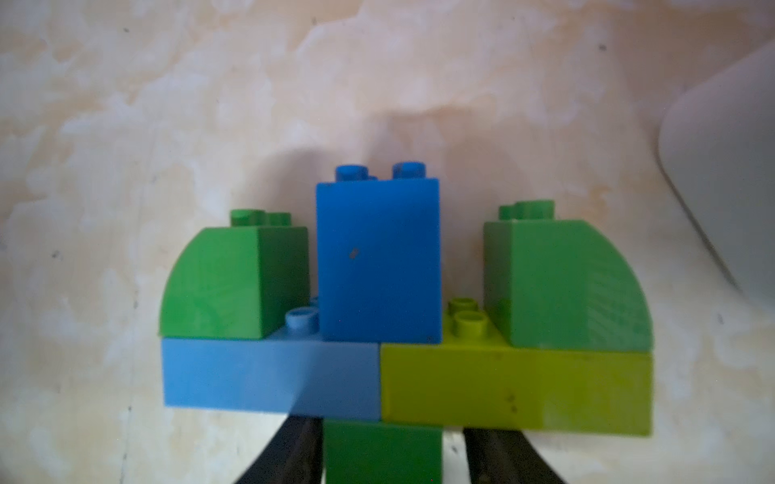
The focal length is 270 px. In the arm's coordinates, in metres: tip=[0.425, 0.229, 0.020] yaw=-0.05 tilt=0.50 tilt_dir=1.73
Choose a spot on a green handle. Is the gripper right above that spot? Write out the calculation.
Green handle: pixel (382, 456)
Going straight down, the gripper lands at: (391, 392)
Offset right in the picture ~ 0.000 m
Offset up in the picture ~ -0.002 m
Picture right, in the arm's axes = (cos(yaw), sin(yaw)) = (cos(-0.05), sin(-0.05)) = (0.999, -0.050)
Picture up, in the arm's axes = (-sin(yaw), cos(yaw)) = (0.050, 0.999)
Move = offset right * picture right + offset up * picture up = 0.000 * (0.999, -0.050) + (-0.002) * (0.050, 0.999) = (0.000, -0.002) m
Target = tip + move = (0.425, 0.229) + (0.000, -0.002) = (0.425, 0.227) m
Distance to move = sqrt(0.000**2 + (-0.002)**2) = 0.002 m
Lined up (within 0.02 m)? 0.002 < 0.02, so yes
